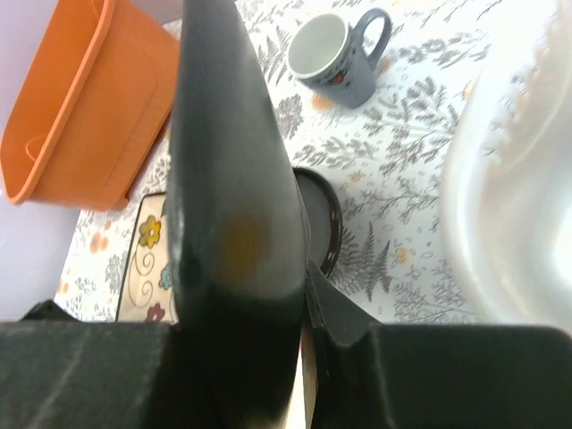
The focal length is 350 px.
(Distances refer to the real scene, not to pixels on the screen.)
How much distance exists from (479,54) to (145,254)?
1.600 ft

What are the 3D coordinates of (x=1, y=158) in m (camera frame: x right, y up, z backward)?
(-0.532, 0.112, -0.648)

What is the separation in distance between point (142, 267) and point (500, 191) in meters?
0.48

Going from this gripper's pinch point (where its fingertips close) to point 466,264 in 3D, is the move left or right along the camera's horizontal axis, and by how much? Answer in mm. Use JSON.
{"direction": "right", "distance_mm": 82}

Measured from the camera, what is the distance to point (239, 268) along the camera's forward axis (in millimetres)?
64

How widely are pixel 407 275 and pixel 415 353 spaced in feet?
1.00

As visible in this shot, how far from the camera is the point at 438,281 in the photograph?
0.991 ft

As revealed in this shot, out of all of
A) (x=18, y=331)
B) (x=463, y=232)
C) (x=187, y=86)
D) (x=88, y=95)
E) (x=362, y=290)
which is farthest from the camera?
(x=88, y=95)

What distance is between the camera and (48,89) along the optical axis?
680mm

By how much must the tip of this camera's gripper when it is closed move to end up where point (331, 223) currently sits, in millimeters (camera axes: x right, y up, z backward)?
(44, 14, -189)

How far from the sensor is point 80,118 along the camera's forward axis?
0.51 metres

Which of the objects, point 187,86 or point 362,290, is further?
point 362,290

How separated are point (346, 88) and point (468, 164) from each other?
21.0 cm

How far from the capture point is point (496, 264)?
158 millimetres

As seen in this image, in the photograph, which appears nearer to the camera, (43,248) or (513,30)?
(513,30)

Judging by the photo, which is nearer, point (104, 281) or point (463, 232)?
point (463, 232)

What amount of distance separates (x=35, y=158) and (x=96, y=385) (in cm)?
84.2

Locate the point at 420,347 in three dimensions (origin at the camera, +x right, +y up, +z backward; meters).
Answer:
(0.013, -0.012, -0.033)

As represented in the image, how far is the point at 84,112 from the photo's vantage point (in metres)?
0.51

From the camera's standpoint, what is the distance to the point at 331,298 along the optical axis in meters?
0.10

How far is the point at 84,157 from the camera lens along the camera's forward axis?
548 mm

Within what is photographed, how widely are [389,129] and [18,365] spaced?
0.37 metres

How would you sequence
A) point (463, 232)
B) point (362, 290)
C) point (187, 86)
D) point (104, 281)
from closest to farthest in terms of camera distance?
point (187, 86), point (463, 232), point (362, 290), point (104, 281)

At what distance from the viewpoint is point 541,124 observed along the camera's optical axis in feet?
0.64

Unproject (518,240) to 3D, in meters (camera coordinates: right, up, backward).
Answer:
(0.183, -0.018, -0.273)

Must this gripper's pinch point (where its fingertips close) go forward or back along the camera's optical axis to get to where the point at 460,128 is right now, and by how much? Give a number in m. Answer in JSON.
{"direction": "forward", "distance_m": 0.020}

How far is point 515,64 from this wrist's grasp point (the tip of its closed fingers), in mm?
143
